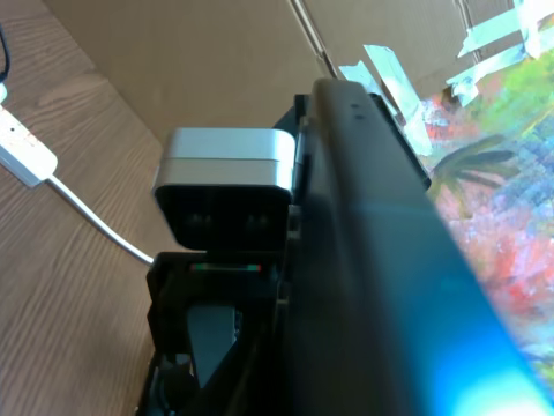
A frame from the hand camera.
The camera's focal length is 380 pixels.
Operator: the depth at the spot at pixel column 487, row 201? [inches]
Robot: 42.3 in.
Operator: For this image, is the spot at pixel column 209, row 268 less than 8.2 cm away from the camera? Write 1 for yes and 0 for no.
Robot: 0
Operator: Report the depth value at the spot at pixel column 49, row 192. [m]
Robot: 0.553 m.
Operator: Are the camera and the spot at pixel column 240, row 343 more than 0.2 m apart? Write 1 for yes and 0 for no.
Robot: 0
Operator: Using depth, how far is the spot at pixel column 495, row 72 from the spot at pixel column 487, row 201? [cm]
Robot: 38.7 cm.
